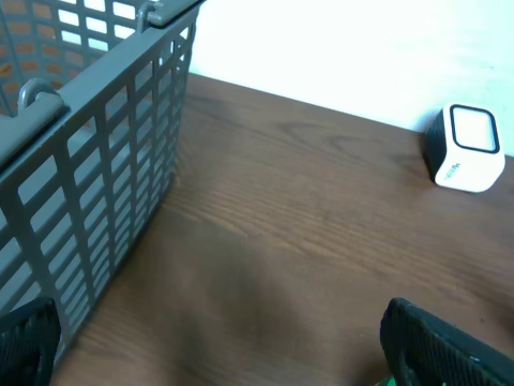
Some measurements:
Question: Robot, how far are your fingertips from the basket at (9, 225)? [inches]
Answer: 4.3

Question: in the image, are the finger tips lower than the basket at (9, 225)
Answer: yes

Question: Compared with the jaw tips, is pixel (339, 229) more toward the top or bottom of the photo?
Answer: top

